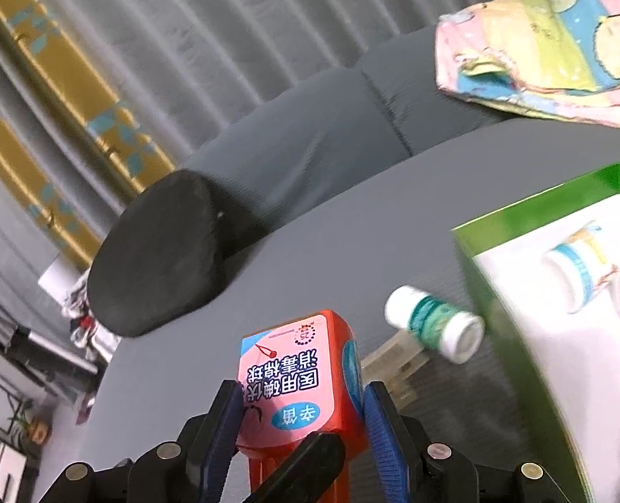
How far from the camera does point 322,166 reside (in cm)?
60.4

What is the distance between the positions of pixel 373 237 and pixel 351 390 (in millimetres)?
332

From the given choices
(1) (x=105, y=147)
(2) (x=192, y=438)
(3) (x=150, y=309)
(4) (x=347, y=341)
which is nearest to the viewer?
(2) (x=192, y=438)

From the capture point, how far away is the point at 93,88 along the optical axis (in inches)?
32.32

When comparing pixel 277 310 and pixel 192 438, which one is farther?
pixel 277 310

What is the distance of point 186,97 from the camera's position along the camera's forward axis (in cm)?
88.8

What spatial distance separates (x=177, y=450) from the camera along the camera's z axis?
0.066 meters

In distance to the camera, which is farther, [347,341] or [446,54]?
[446,54]

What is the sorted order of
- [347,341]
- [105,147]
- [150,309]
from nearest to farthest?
[347,341] < [150,309] < [105,147]

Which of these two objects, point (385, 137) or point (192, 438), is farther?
point (385, 137)

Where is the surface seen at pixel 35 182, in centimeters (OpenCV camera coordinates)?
(-104.8, -32.6, 91.3)

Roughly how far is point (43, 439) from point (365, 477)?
250.0cm

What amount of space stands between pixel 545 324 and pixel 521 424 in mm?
85

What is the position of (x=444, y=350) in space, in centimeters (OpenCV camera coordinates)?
(9.5, 6.6, 20.8)

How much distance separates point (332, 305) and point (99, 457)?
0.398m

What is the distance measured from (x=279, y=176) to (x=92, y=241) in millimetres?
903

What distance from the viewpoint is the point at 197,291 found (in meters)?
0.507

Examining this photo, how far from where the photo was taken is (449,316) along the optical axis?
21.3 centimetres

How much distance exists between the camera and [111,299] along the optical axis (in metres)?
0.560

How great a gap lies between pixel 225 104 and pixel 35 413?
2.384 m

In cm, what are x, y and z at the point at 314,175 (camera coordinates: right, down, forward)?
(0.9, -14.6, 61.0)

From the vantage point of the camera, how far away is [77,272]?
3.428 feet

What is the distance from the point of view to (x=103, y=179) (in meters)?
0.934
